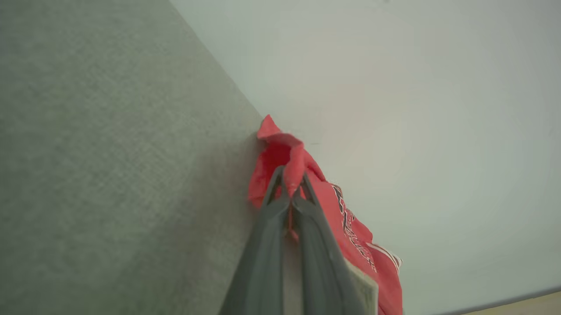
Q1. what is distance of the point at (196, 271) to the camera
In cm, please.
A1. 8 centimeters

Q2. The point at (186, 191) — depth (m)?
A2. 0.09 meters

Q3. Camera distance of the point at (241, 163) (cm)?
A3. 13 centimeters

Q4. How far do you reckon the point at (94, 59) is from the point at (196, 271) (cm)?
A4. 9 centimeters

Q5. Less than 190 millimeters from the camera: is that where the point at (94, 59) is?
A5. yes

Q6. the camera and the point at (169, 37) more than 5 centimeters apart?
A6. yes

